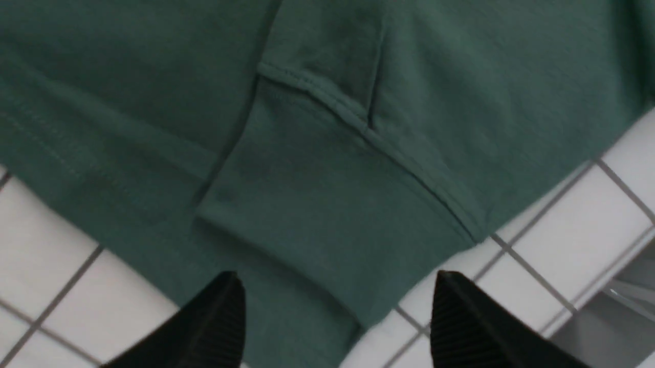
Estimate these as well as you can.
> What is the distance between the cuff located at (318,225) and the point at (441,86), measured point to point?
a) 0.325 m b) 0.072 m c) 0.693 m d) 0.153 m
b
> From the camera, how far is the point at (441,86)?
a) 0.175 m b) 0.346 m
a
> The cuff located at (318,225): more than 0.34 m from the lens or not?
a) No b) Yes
a
